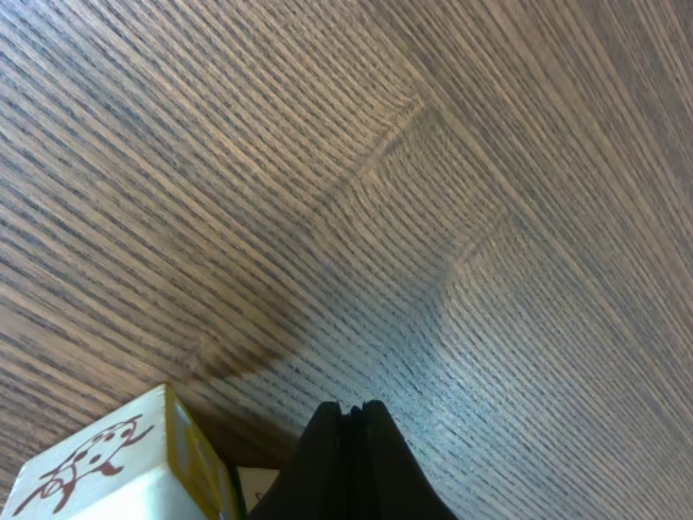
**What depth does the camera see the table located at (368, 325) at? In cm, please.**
11.6 cm.

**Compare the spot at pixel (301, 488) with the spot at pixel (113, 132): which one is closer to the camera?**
The spot at pixel (301, 488).

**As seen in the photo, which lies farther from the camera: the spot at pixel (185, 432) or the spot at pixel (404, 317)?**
The spot at pixel (404, 317).

